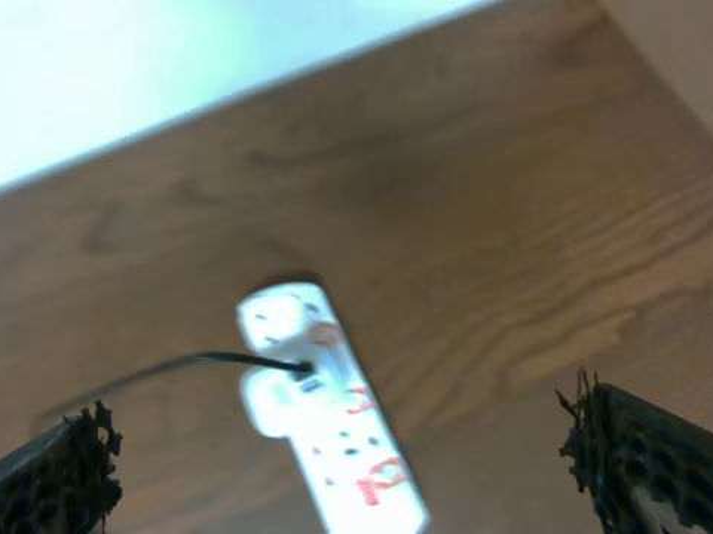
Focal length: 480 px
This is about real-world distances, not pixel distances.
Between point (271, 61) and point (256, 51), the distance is 2.2 cm.
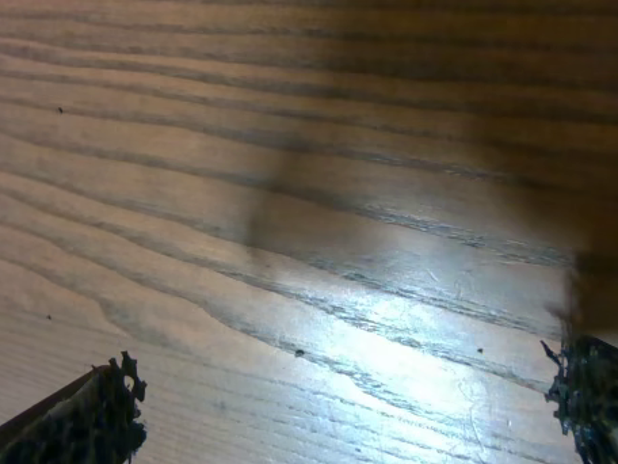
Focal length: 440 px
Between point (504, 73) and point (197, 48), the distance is 7.4 cm.
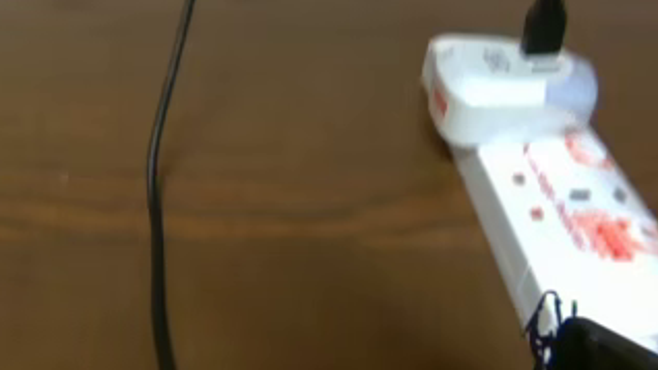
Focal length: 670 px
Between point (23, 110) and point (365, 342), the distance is 23.6 cm.
